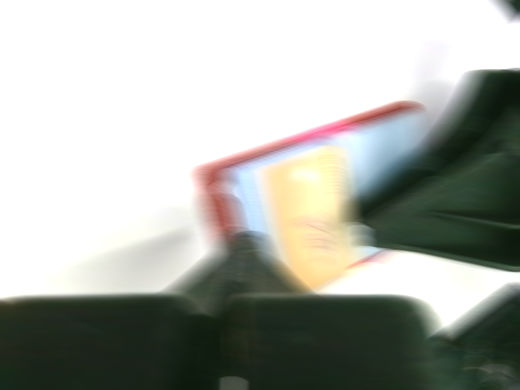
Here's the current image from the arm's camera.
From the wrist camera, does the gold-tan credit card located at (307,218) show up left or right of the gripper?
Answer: right
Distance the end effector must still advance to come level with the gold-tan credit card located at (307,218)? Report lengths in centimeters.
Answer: 3
